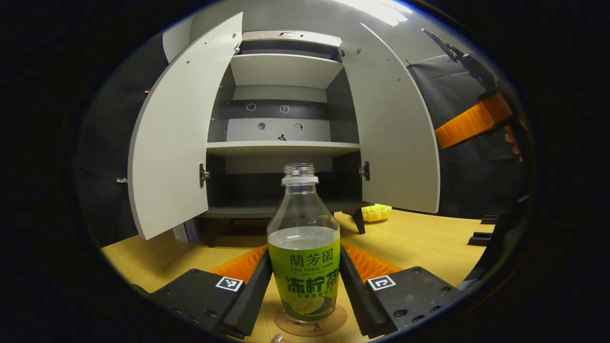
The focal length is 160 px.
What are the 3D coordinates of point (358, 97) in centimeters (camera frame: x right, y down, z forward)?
(18.6, -29.6, 43.9)

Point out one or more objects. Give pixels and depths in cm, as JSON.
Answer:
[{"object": "bottle", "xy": [304, 257], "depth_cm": 9.2}]

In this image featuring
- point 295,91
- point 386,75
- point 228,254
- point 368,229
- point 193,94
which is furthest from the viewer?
point 295,91

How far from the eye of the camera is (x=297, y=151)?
1.677 feet

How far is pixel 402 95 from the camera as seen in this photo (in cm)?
25.7

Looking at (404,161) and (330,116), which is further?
(330,116)

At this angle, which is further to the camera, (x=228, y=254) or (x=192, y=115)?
(x=228, y=254)

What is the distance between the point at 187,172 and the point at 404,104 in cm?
51.3

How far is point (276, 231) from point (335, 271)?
6.4 cm

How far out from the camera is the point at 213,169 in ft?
1.437

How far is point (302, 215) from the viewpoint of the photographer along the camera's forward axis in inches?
4.20

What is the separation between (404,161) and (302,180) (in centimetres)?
29.7

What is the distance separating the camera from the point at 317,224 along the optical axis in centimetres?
10.5

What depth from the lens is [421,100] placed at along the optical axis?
0.213 meters

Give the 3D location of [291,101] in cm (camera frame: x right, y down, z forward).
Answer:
(-6.4, -42.4, 70.6)

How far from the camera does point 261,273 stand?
0.287 ft

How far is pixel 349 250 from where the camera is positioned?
0.393ft

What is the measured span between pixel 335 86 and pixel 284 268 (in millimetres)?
784
